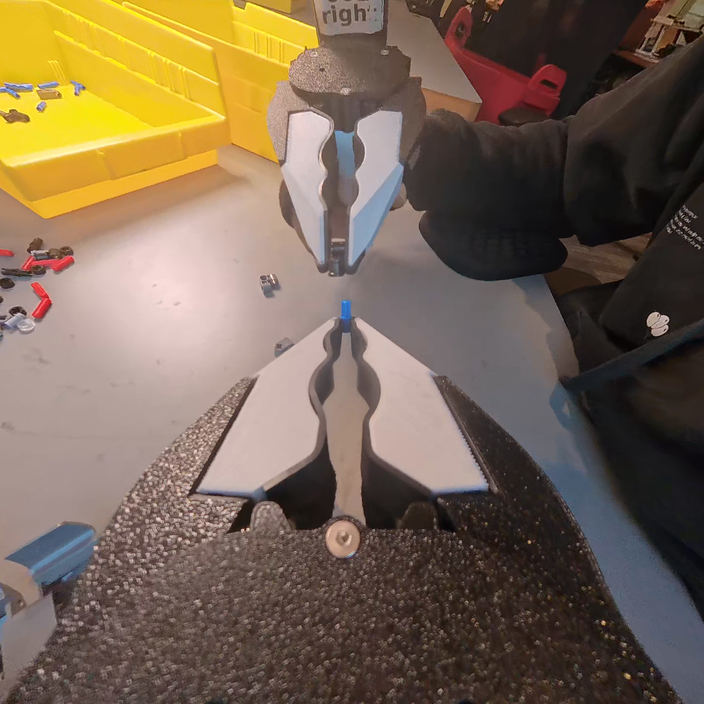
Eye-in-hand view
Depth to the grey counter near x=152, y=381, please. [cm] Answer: 19.2 cm
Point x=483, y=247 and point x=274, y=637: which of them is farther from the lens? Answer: point x=483, y=247
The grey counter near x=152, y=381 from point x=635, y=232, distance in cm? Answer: 44.5 cm
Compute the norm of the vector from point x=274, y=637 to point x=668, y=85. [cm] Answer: 39.8 cm
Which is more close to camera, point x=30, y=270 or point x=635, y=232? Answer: point x=30, y=270
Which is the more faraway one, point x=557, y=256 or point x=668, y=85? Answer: point x=557, y=256
